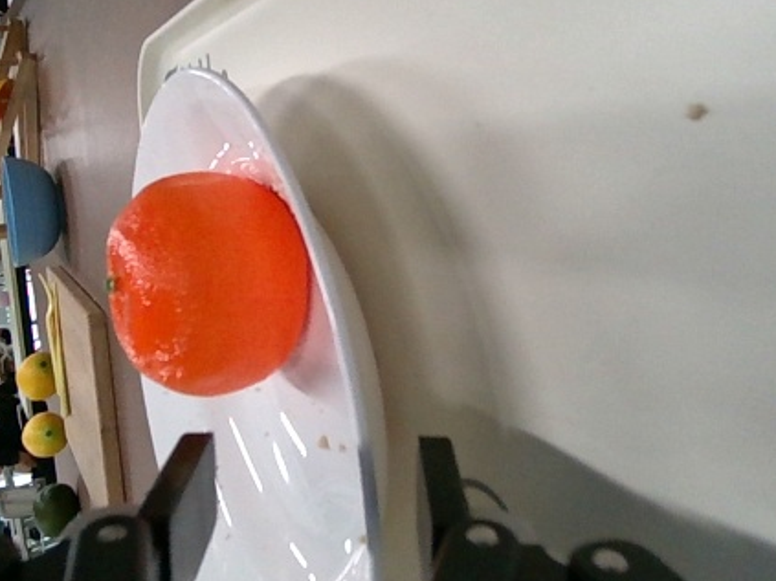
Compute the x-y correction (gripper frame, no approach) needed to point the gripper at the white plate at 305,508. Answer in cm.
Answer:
left 0.8 centimeters, down 4.8 centimeters
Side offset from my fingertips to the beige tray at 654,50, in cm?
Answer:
right 5.8 centimeters
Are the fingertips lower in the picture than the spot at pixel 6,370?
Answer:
yes
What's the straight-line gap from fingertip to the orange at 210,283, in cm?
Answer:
6.4 centimeters
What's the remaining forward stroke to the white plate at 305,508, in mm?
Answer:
72 millimeters
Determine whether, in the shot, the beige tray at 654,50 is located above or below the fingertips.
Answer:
above
